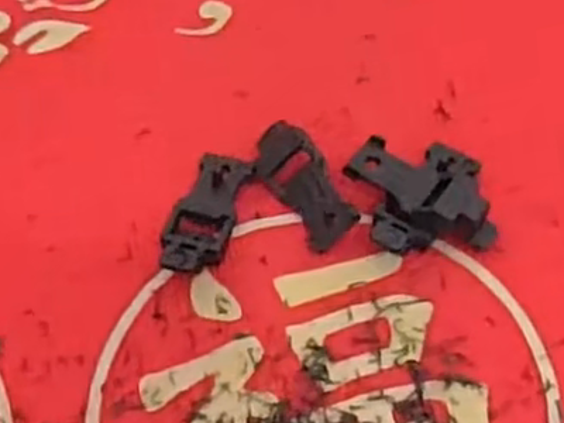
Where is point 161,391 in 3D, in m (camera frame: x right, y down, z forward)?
(-0.038, 0.056, 0.287)

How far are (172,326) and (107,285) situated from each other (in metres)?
0.028

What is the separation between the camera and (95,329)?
301mm

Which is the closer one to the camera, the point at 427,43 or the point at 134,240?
the point at 134,240

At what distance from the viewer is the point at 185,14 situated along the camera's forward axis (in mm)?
389

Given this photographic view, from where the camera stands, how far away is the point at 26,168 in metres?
0.344

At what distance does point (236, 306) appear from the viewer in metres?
0.304

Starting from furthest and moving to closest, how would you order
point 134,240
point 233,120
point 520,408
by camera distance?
point 233,120, point 134,240, point 520,408

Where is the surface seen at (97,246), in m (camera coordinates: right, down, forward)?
(-0.064, 0.012, 0.320)

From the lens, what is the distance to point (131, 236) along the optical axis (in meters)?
0.321

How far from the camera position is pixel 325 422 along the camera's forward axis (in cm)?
27.9

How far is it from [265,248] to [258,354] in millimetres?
40

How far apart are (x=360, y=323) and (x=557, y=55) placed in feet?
0.487

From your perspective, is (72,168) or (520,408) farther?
(72,168)

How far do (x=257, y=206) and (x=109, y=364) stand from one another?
77mm

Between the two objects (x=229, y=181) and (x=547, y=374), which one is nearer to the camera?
(x=547, y=374)

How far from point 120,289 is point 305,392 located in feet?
0.238

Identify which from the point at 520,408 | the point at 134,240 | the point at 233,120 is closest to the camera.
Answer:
the point at 520,408

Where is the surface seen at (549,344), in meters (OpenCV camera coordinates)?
(0.086, 0.043, 0.293)

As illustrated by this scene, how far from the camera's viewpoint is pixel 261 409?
0.283m

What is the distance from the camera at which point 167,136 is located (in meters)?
0.349

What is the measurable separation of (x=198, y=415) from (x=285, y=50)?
0.162m

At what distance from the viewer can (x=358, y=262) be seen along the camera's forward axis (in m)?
0.312
